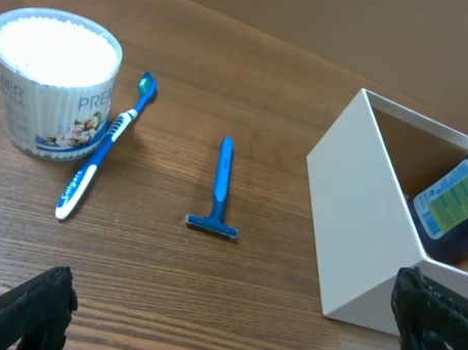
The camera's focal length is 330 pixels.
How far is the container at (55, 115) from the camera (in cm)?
23.8
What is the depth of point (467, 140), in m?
0.34
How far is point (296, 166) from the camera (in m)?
0.37
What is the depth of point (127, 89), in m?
0.34
